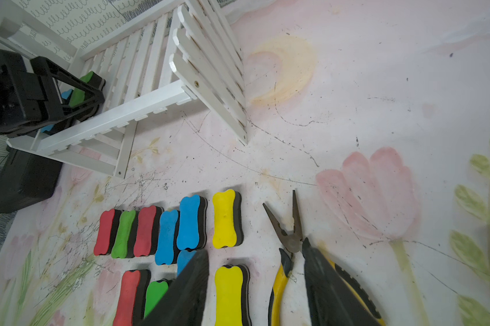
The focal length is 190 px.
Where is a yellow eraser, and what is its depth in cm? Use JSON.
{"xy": [227, 201], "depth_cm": 27.4}
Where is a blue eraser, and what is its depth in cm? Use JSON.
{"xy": [167, 250], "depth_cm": 28.5}
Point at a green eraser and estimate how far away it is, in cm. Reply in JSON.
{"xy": [123, 248], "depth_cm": 31.8}
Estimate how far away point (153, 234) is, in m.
0.31
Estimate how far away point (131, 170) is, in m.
0.41
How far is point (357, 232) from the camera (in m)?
0.22
